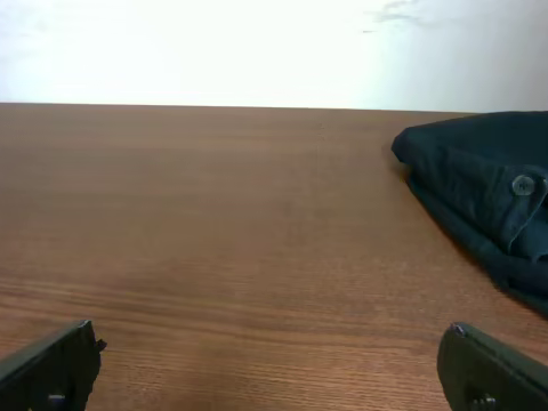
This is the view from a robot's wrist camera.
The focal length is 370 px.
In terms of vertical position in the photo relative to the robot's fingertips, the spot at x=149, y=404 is further down.
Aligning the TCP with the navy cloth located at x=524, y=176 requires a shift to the right.
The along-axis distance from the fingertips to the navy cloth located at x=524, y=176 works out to 20.7 cm.
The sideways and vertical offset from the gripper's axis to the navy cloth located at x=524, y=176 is 20.4 cm right and 3.1 cm down.
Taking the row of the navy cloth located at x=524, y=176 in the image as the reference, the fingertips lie below it.
